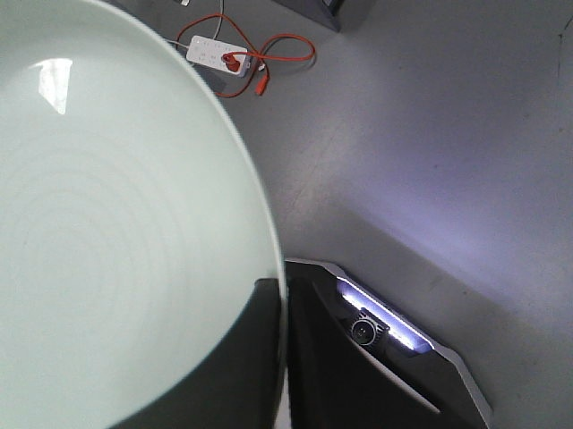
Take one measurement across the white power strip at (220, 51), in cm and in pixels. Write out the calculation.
Actual size ~ 8.1 cm
Edges: (215, 69), (223, 42)
Size in the image = sqrt((223 - 215)**2 + (69 - 42)**2) = 28 px
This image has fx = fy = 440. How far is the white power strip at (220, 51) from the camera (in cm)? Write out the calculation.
Depth = focal length * actual size / size in the image = 440 * 8.1 / 28 = 127.3 cm
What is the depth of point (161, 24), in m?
1.419
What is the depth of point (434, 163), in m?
1.040
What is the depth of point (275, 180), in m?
1.203
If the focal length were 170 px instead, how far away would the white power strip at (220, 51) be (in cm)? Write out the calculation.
Depth = focal length * actual size / size in the image = 170 * 8.1 / 28 = 49.2 cm
